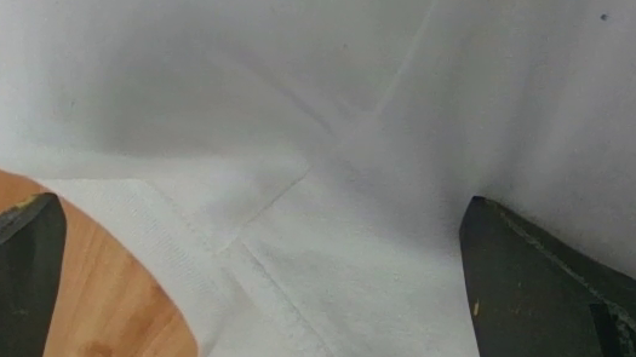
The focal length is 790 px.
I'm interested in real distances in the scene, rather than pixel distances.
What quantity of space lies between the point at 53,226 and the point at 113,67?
0.149 feet

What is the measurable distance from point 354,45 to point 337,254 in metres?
0.05

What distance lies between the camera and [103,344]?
268mm

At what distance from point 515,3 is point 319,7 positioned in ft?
0.12

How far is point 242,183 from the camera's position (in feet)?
0.57

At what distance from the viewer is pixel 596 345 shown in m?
0.09

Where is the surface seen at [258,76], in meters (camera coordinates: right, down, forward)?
(-0.012, -0.021, 0.158)

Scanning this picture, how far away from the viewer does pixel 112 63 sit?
17.0 centimetres

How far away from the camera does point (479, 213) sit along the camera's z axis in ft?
0.47

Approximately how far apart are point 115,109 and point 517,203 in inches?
3.52

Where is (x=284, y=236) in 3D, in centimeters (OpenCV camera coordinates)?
(-0.8, 1.2, 17.3)

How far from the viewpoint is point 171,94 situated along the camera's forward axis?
0.17 meters

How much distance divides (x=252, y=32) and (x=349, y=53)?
0.02m

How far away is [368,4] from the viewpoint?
0.14 m

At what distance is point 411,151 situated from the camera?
0.15 m

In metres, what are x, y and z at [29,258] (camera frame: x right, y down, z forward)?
(-0.047, 0.013, 0.126)

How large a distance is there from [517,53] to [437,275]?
50 millimetres

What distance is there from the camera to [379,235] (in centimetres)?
16.2
